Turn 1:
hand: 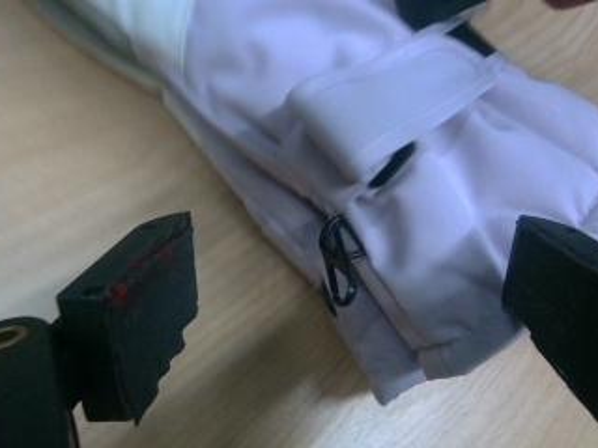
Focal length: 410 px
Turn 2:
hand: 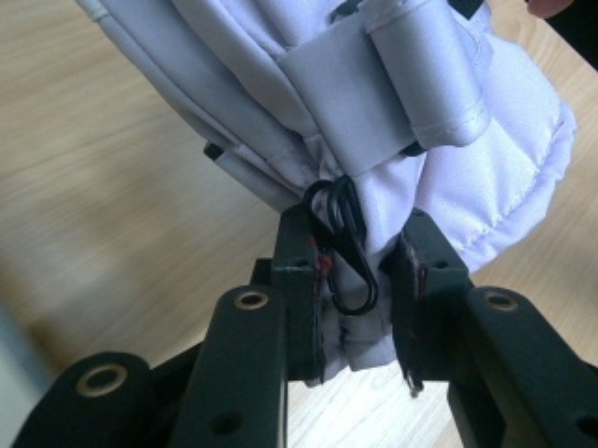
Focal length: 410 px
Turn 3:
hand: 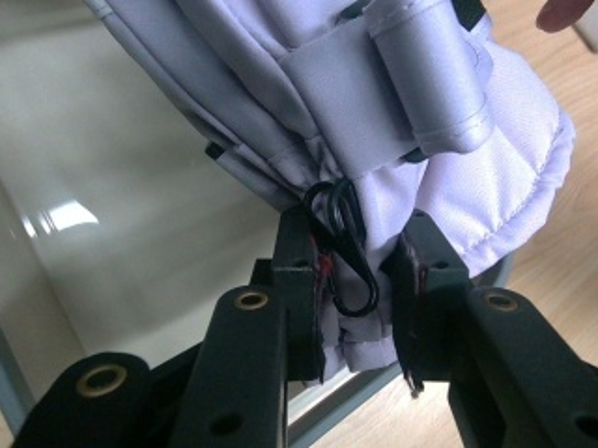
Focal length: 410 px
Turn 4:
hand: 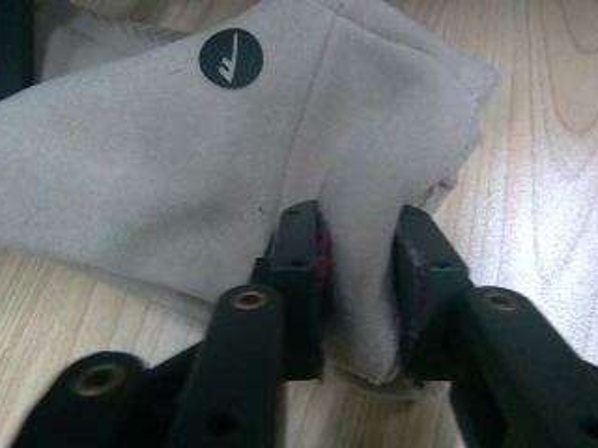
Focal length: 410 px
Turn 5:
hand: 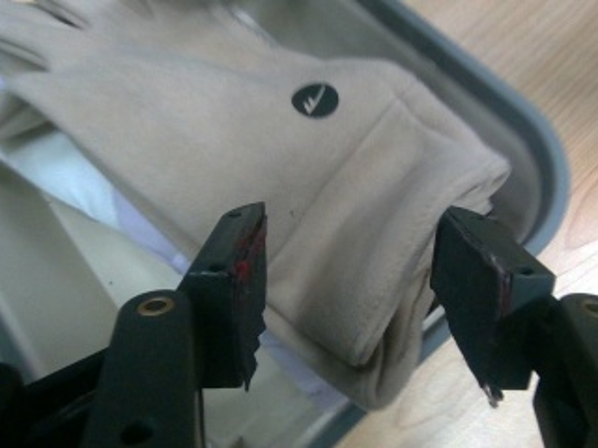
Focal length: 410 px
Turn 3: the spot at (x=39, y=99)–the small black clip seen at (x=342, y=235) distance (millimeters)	200
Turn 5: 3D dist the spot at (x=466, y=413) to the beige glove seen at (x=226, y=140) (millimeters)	162
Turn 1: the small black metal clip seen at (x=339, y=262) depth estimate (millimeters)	114
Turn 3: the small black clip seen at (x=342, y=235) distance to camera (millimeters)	90
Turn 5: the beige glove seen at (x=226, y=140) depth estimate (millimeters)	136
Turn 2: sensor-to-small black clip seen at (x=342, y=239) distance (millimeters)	91
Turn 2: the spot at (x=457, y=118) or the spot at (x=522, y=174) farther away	spot at (x=522, y=174)
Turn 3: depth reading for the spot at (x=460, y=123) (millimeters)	74
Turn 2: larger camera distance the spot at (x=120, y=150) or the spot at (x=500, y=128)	spot at (x=120, y=150)
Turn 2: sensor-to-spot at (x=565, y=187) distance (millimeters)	341
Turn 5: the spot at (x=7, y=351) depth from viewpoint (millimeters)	142
